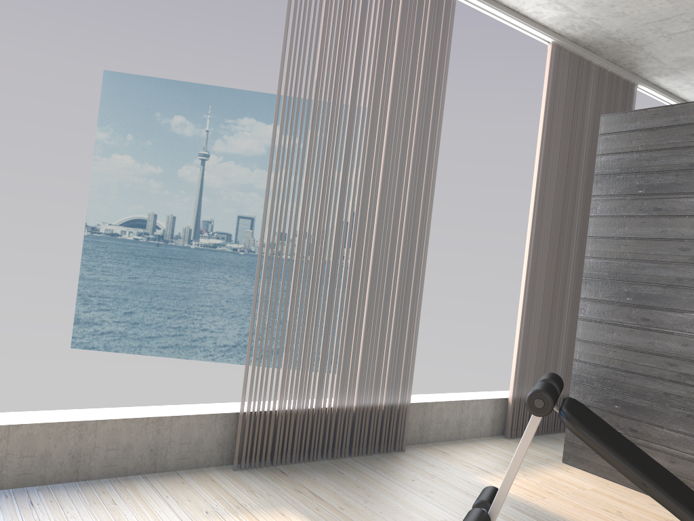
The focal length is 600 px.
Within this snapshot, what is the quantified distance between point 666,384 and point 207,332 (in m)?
30.5

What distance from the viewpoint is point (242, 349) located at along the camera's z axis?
106ft

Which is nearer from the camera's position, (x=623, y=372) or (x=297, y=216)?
(x=297, y=216)

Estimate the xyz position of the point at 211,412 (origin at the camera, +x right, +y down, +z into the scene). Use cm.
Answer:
(-66, 74, 293)

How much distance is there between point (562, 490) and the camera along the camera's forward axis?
3173 millimetres

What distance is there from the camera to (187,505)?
2456mm

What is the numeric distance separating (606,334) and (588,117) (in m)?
1.76

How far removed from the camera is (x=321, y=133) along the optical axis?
3.07 metres

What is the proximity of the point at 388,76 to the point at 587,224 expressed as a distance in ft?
6.83

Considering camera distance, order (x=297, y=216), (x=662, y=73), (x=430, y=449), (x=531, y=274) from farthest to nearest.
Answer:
(x=662, y=73) → (x=531, y=274) → (x=430, y=449) → (x=297, y=216)

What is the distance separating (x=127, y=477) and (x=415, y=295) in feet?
5.92

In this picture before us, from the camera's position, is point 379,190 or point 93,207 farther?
point 93,207

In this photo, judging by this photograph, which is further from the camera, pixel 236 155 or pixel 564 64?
pixel 236 155

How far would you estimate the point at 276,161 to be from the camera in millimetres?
2937

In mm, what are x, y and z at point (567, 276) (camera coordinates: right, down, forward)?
(1602, 116, 4366)

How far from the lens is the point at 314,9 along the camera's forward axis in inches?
118

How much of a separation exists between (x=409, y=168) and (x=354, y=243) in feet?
1.86

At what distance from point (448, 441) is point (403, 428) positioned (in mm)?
460

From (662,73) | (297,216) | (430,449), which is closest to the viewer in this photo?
(297,216)

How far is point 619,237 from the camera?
352 centimetres

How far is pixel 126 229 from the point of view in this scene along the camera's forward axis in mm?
31735

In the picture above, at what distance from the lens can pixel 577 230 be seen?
4402 mm

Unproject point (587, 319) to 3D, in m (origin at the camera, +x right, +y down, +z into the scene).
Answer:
(1.45, 0.35, 3.64)
